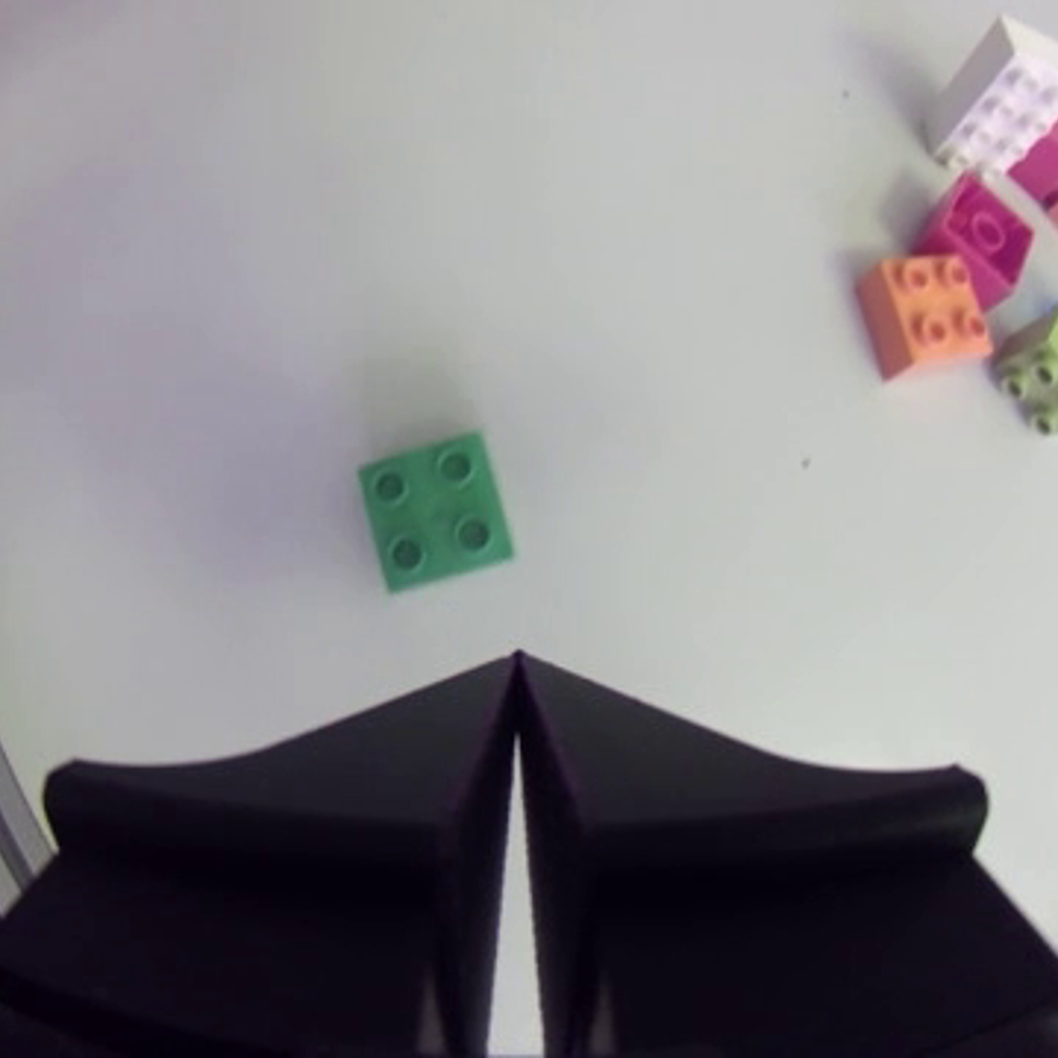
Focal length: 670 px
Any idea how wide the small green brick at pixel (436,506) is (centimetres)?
3.1 centimetres
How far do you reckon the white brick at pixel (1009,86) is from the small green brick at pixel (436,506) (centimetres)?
21.4 centimetres
